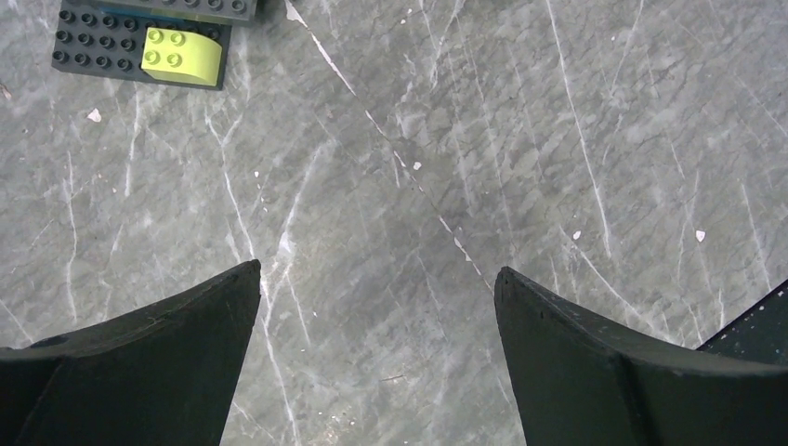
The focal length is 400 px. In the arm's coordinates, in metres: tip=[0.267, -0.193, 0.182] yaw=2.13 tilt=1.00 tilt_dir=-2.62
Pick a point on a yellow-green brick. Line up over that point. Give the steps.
Yellow-green brick: pixel (181, 55)
Where the gripper would land: (373, 271)
Gap right in the image: about -0.143 m
Gap up in the image: about 0.157 m
Image right, in the arm's axes = (cos(yaw), sin(yaw)) = (cos(2.13), sin(2.13)) = (-0.531, 0.848)
Image up, in the arm's axes = (-sin(yaw), cos(yaw)) = (-0.848, -0.531)
Move = gap right * image right + gap up * image up = -0.143 * (-0.531, 0.848) + 0.157 * (-0.848, -0.531) = (-0.057, -0.205) m
New position = tip + move = (0.267, -0.193) + (-0.057, -0.205) = (0.210, -0.398) m
Length of the move = sqrt((-0.057)^2 + (-0.205)^2) = 0.213 m
Lined up before moving (within 0.02 m)? 0.213 >= 0.02, so no
